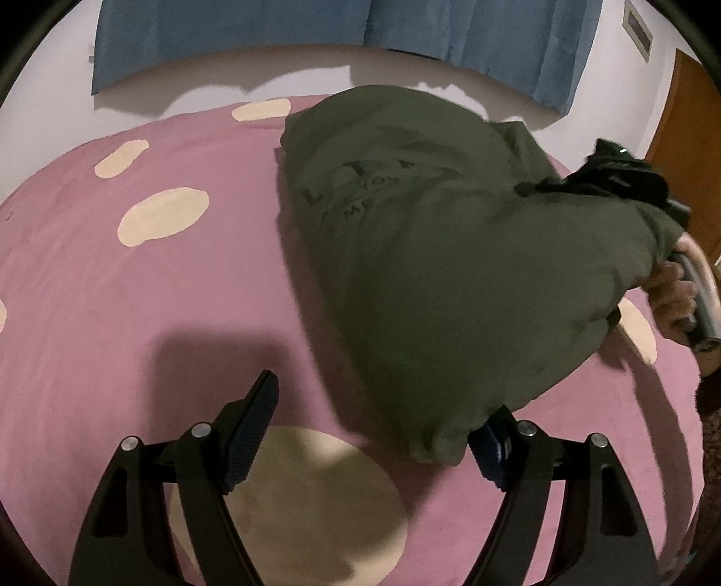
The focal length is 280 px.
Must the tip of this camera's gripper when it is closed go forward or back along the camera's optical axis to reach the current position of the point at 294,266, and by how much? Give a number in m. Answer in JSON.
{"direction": "forward", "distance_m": 0.050}

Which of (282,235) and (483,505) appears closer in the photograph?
(483,505)

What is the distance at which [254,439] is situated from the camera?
0.080m

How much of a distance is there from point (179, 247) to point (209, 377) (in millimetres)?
110

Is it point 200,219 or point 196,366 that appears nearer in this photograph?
point 196,366

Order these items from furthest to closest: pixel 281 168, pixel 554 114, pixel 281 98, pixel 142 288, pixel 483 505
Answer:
pixel 554 114 → pixel 281 98 → pixel 281 168 → pixel 142 288 → pixel 483 505

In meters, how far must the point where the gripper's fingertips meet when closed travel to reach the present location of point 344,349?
0.024

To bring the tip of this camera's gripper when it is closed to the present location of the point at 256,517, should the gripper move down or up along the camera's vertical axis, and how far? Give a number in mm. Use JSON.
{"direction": "down", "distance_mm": 65}

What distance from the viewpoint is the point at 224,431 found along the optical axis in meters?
0.071

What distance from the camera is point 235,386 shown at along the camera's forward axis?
5.00 inches

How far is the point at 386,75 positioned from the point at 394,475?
2.734 feet

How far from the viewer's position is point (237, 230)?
0.627 ft

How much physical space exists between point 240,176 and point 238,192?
0.030 metres

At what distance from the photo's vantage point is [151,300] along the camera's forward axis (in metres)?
0.145

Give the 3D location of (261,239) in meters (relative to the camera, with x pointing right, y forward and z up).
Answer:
(-0.074, 0.190, 0.047)

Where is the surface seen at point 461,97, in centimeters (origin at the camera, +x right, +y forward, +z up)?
(31.4, 65.2, 65.3)

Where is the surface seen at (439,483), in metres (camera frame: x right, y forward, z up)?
(0.039, 0.114, -0.092)

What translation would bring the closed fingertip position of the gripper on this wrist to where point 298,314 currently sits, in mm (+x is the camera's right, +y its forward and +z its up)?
(-37, 29, 28)

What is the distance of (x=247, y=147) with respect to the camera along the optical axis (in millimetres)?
269

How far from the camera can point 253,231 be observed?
193 mm

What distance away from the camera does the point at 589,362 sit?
0.185m

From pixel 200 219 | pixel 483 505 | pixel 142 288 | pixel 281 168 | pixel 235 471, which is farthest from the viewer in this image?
pixel 281 168

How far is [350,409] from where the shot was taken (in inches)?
5.21

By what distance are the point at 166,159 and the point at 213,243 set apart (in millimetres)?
188

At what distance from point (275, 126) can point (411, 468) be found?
41.0cm

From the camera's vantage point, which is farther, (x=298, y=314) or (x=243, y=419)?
(x=298, y=314)

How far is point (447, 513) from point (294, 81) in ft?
2.644
